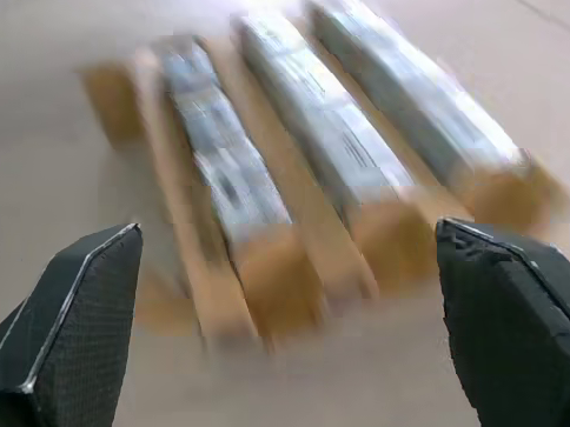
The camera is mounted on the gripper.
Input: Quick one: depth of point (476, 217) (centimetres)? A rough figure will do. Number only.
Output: 18
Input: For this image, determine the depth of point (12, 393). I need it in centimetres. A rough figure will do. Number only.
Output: 5
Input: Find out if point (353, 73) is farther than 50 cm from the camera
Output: Nope
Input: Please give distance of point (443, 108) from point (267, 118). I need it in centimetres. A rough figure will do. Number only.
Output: 8
